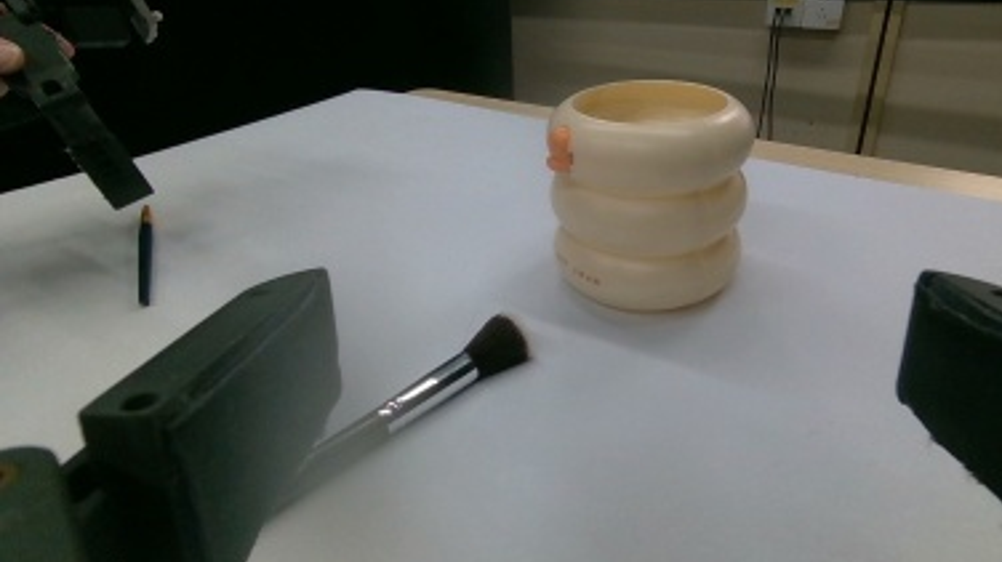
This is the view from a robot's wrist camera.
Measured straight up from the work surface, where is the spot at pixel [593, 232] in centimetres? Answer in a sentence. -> It's 4.6 centimetres up.
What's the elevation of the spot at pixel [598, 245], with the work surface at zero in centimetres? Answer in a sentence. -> Its height is 3.8 centimetres.
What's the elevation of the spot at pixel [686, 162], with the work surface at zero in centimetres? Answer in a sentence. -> Its height is 8.3 centimetres.
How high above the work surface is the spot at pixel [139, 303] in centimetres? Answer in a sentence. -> Its height is 0.0 centimetres.
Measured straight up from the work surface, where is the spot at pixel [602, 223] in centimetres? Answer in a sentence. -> Its height is 5.2 centimetres.
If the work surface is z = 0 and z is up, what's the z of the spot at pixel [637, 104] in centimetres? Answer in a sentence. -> Its height is 8.6 centimetres.
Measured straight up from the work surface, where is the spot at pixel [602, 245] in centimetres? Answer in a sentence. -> Its height is 3.9 centimetres.
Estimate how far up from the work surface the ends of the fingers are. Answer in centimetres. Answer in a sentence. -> I'd estimate 11.6 centimetres.
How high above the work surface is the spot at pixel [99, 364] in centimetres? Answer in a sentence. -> Its height is 0.0 centimetres.
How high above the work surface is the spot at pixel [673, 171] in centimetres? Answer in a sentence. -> It's 8.0 centimetres up.
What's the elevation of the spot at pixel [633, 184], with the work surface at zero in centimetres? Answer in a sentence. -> It's 7.4 centimetres up.
